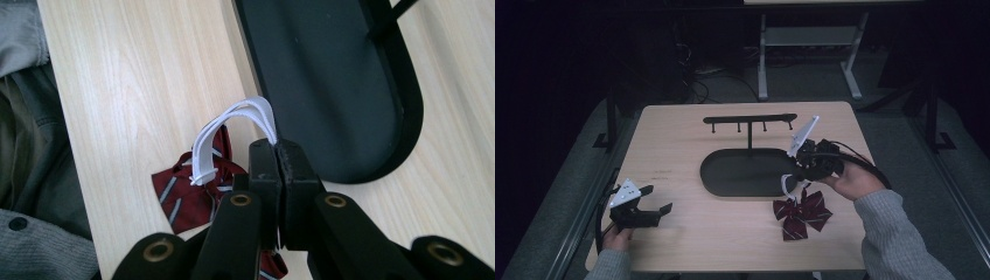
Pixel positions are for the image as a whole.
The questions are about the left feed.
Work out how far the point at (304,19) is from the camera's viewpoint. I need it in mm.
approximately 283 mm
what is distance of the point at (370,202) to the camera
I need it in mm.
approximately 268 mm
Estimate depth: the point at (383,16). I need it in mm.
approximately 270 mm
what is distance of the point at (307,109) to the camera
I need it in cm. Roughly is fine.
approximately 27 cm
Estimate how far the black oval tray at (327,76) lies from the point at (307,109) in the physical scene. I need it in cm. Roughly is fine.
approximately 4 cm
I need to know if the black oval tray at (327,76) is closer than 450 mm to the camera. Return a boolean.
true
